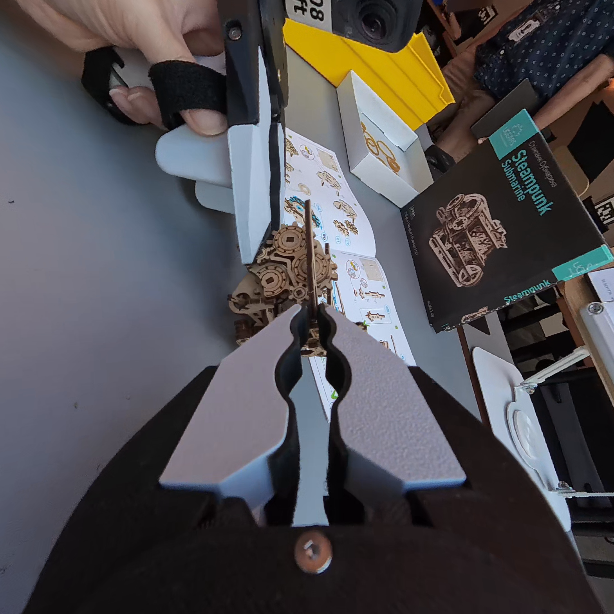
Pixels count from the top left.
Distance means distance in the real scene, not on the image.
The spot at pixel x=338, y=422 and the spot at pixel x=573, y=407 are 140.2 cm apart.
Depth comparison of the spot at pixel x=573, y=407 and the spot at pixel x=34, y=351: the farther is the spot at pixel x=573, y=407.
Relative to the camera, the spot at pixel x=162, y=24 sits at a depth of 15.8 cm.
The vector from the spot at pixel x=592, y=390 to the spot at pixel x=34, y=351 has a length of 143.7 cm.
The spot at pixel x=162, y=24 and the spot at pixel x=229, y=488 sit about 19.7 cm from each other.
